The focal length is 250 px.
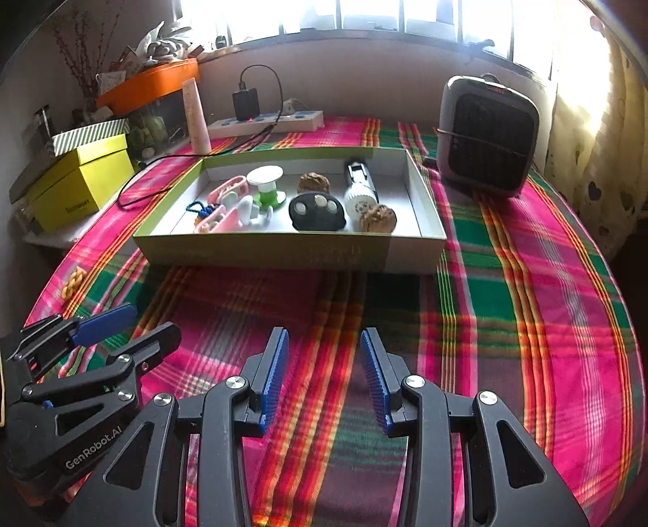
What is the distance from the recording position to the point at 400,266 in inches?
6.42

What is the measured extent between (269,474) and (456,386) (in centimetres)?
11.0

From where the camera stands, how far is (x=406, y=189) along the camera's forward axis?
0.239 meters

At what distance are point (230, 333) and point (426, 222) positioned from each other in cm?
16.2

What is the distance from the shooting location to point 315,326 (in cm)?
14.7

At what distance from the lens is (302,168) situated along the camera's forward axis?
26.2 cm

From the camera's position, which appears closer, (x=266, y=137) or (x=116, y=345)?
(x=116, y=345)

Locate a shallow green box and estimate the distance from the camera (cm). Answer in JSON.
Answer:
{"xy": [283, 251], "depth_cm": 16.2}

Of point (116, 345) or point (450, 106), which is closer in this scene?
point (116, 345)

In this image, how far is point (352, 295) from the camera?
16.1cm

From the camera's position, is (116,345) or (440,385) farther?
(116,345)

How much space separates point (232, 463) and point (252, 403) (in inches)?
1.10

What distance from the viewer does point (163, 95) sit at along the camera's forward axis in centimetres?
35.3

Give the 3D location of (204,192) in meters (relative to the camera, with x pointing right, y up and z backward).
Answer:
(-0.141, 0.095, -0.265)

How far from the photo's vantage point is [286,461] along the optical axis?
0.096 meters

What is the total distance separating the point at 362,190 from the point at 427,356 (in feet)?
0.443

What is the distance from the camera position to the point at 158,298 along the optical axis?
0.167m

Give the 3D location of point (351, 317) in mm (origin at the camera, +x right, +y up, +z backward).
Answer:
(18, -28, -150)
